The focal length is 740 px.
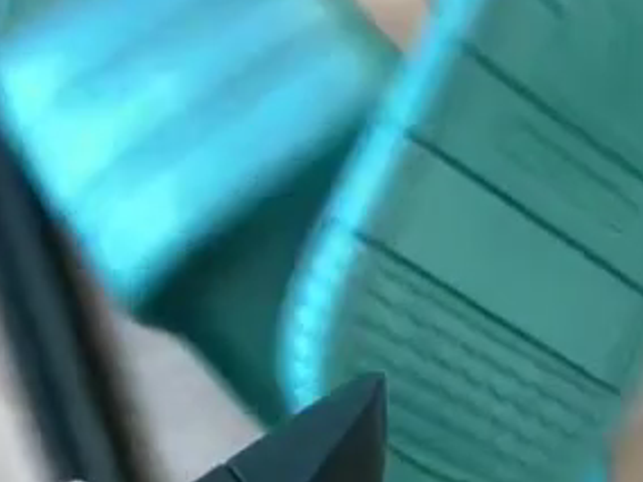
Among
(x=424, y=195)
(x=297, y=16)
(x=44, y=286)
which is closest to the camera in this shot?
(x=424, y=195)

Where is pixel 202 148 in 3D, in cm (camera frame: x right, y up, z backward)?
(-2.9, 2.3, -19.9)

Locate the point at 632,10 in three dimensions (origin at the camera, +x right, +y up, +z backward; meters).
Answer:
(0.081, 0.061, -0.182)

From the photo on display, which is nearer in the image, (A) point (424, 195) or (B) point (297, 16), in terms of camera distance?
(A) point (424, 195)

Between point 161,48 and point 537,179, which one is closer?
point 537,179

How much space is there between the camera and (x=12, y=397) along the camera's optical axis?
0.245 meters

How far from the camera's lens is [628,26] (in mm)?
183

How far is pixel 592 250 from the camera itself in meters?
0.188

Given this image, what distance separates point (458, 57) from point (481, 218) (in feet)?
0.128

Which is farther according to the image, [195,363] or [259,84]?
[195,363]

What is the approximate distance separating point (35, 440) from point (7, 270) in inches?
2.06

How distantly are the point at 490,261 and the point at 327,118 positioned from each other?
5.5 centimetres

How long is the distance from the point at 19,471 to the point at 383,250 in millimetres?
142

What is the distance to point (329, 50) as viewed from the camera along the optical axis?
0.199 meters

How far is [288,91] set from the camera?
0.197 m

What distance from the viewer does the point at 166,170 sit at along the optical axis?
0.200 metres

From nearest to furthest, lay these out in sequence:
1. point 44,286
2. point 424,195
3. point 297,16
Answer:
point 424,195, point 297,16, point 44,286

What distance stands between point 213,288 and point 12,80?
0.082 m

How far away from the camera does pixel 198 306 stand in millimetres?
208

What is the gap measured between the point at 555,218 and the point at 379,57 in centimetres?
6.4

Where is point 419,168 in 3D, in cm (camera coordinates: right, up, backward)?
(2.4, 1.7, -17.5)

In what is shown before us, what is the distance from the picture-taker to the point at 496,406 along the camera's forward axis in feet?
0.645

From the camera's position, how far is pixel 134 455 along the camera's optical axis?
244mm
